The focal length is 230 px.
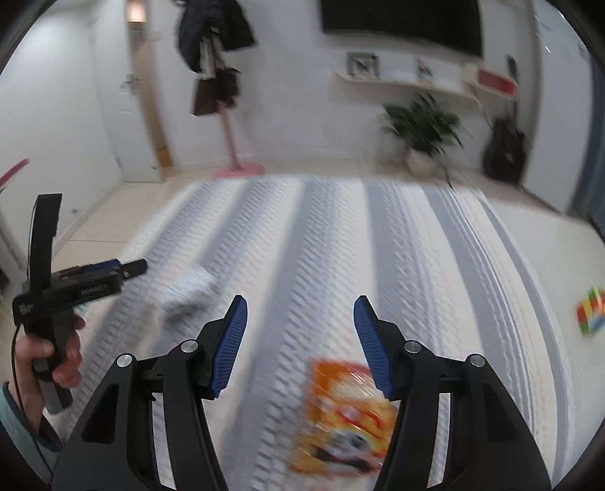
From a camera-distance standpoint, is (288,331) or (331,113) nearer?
(288,331)

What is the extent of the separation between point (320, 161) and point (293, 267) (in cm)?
142.4

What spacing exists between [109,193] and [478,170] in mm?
3342

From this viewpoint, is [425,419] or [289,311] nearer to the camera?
[425,419]

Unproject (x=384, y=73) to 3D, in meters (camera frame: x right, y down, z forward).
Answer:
(0.512, -1.078, 1.102)

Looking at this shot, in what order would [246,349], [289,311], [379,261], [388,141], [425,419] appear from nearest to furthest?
[425,419], [246,349], [289,311], [379,261], [388,141]

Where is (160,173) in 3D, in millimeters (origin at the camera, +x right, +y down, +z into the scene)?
(-1198, -606, 1645)

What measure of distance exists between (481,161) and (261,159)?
1703 millimetres

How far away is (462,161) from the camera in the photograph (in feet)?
4.479

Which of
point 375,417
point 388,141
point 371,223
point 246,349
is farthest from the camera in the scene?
point 388,141

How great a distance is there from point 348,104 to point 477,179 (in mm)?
1059

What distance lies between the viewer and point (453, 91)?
39.79 inches

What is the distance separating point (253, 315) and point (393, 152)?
156.3 centimetres

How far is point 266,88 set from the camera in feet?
4.197

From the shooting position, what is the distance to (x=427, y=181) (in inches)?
49.65

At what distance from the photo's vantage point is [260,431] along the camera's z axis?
156 millimetres

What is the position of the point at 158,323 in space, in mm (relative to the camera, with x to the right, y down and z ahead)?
(-183, 99, 243)

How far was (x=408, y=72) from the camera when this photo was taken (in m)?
1.058

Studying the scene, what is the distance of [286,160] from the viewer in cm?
161.9

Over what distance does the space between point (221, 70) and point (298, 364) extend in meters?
1.458

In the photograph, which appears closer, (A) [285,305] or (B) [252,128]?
(A) [285,305]

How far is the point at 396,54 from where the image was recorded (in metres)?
0.997

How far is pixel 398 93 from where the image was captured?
117.3 centimetres
